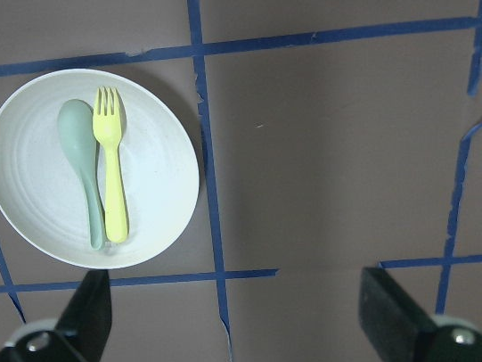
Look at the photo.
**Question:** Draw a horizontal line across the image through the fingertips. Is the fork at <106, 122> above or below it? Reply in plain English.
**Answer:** In the image, the fork at <106, 122> is above the fingertips.

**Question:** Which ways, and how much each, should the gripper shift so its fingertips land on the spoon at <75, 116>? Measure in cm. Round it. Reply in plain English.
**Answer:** To get to the spoon at <75, 116>: 13 centimeters left, 5 centimeters up and 23 centimeters forward.

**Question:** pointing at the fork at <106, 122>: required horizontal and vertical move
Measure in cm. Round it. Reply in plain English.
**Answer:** The move is 10 centimeters left and 4 centimeters up.

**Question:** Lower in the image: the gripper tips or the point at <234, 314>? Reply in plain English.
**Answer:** In the image, the point at <234, 314> appears lower than the gripper tips.

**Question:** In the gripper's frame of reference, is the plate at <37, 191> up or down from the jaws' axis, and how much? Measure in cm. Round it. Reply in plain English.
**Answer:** The up/down move of the end effector in its own frame that lines it up with the plate at <37, 191> is 3 centimeters down.

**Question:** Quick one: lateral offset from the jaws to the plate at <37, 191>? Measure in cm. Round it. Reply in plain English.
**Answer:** 18 centimeters left or so.

